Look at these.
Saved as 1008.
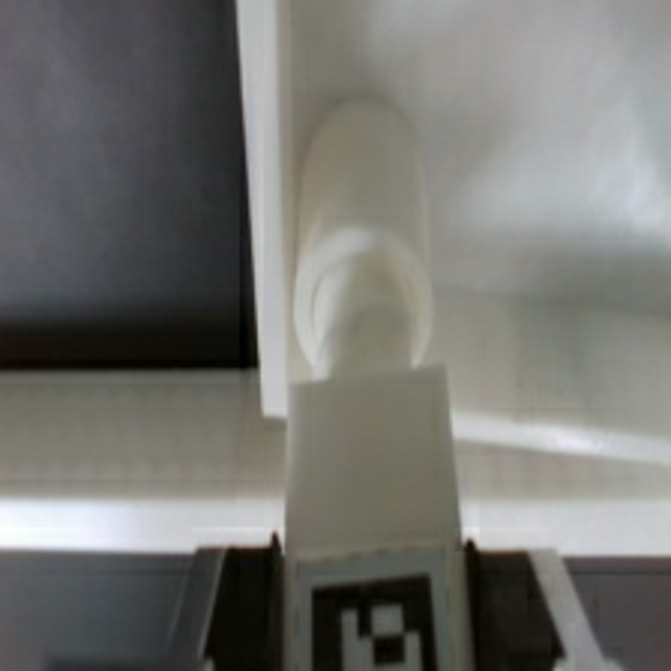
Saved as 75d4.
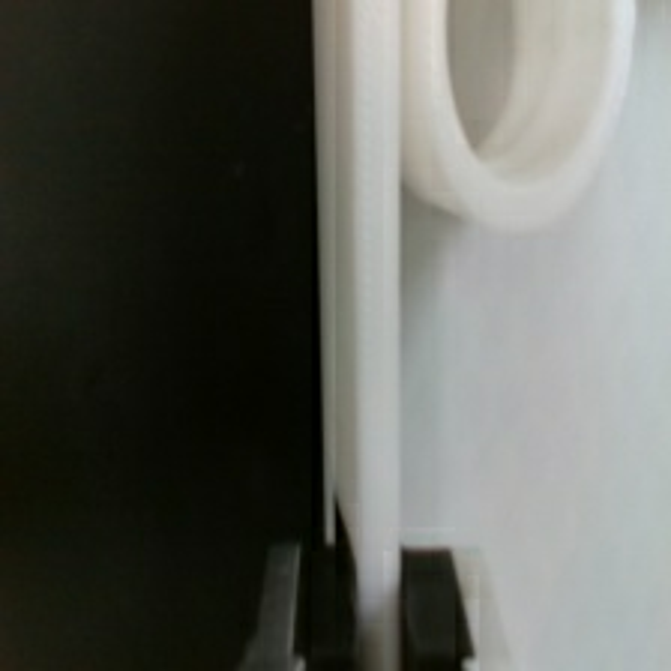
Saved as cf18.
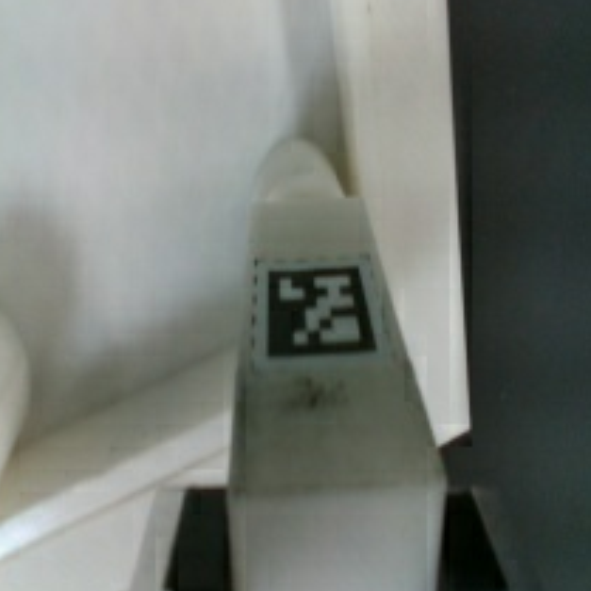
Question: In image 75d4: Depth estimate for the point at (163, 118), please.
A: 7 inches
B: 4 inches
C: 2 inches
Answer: B: 4 inches

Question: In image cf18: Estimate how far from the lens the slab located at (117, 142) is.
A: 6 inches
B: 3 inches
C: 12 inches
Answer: A: 6 inches

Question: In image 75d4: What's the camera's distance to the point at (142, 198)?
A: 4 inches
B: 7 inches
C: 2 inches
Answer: A: 4 inches

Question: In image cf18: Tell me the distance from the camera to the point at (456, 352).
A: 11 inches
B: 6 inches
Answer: B: 6 inches

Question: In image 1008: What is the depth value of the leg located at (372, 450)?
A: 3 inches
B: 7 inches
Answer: A: 3 inches

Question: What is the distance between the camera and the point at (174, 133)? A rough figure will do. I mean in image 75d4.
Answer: 4 inches.

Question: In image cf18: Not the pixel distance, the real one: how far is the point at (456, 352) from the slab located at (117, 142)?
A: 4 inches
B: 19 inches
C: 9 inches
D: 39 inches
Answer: A: 4 inches

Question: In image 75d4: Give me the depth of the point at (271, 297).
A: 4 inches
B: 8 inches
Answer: A: 4 inches

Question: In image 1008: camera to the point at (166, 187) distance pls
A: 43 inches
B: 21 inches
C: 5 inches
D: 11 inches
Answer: C: 5 inches

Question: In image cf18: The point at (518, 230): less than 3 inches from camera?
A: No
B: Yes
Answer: A: No

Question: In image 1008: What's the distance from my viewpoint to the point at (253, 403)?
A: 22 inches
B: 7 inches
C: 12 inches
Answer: B: 7 inches

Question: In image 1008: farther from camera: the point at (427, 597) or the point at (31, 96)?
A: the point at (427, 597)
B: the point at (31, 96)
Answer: B: the point at (31, 96)

